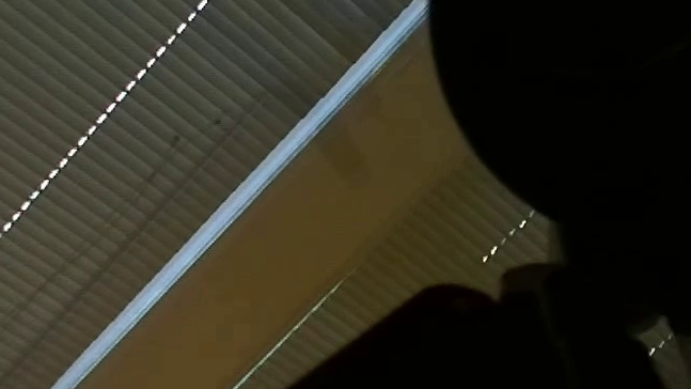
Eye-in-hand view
depth diff the spot at pixel x=401, y=153 - the spot at pixel x=653, y=360 - 34.2 inches
measured depth of the spot at pixel x=252, y=236 - 39.4 inches
camera-to-spot at pixel x=193, y=375 distance - 41.6 inches
measured depth of the spot at pixel x=134, y=238 - 40.6 inches
the spot at pixel x=350, y=261 camera range - 39.7 inches
viewer distance to the spot at pixel x=159, y=237 - 40.6 inches
